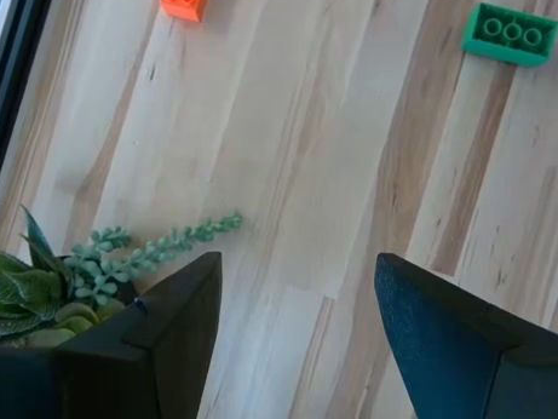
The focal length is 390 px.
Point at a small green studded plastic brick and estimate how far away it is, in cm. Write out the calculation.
Position in the image: (507, 35)
Edge pixels: (467, 25), (553, 46)
Size in the image = √((553 - 467)² + (46 - 25)²) = 89 px
Real size ≈ 6.8 cm
Depth = focal length × real size / size in the image = 390 × 6.8 / 89 = 29.8 cm
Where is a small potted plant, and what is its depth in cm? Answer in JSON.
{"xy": [42, 299], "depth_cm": 24.8}
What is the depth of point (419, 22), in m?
0.33
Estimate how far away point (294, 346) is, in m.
0.34
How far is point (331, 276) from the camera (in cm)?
33.6
